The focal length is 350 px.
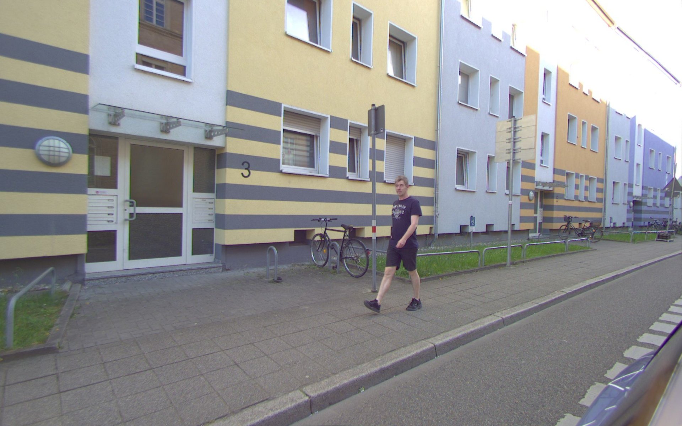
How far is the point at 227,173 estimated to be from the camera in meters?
6.52

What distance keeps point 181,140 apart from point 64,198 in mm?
1911

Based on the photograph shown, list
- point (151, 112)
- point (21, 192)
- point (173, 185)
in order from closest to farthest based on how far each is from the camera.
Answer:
point (21, 192), point (151, 112), point (173, 185)

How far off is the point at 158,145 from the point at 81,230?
1.84m

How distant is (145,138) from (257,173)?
2.00 m

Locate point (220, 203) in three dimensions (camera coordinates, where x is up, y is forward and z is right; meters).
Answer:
(0.09, 6.72, -2.21)

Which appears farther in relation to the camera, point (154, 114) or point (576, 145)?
point (576, 145)

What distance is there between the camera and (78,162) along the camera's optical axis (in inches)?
199

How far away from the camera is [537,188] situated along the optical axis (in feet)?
53.0

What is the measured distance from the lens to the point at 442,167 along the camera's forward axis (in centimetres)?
1114

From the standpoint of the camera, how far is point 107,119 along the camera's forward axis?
17.5 feet

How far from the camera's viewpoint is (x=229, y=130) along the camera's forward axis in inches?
257

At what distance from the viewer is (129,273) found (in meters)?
5.58

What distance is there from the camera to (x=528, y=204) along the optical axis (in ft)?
48.5

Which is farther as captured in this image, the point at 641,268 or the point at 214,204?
the point at 641,268

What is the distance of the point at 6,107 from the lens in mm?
4534

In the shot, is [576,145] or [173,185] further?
[576,145]

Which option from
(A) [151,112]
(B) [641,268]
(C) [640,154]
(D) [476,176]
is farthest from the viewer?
(C) [640,154]

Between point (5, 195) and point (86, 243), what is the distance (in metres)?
1.22

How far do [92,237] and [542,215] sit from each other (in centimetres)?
1764

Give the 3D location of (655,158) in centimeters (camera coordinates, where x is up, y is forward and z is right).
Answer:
(370, 2661, 2409)

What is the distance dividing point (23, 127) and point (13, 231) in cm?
132

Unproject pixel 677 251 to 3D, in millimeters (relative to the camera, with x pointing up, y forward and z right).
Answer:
(-1527, 13193, 12743)
